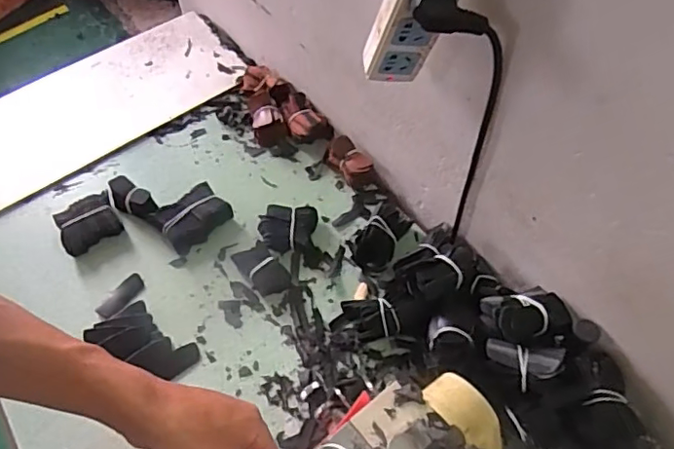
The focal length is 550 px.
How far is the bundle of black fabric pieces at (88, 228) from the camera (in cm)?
73.7
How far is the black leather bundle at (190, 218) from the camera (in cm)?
72.8
